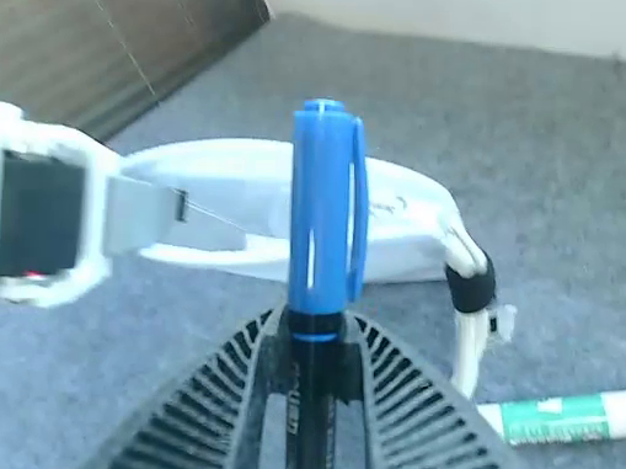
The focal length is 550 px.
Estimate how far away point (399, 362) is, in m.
0.109
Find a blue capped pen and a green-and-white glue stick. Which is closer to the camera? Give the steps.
Blue capped pen: pixel (326, 207), depth: about 11.9 cm
Green-and-white glue stick: pixel (568, 415), depth: about 26.1 cm
Depths: 11.9 < 26.1
Answer: blue capped pen
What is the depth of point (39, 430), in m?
0.372
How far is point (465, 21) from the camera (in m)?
0.550
